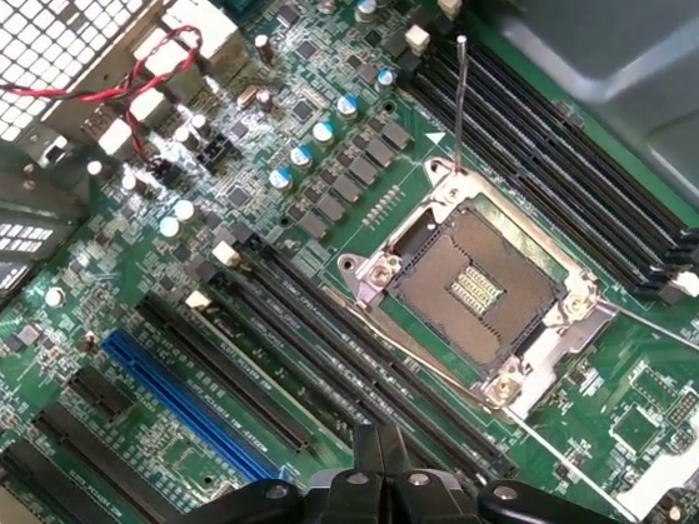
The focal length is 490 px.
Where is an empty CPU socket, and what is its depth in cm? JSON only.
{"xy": [482, 284], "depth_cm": 21.1}
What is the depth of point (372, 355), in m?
0.204
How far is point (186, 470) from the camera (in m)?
0.206
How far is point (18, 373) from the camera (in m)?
0.206
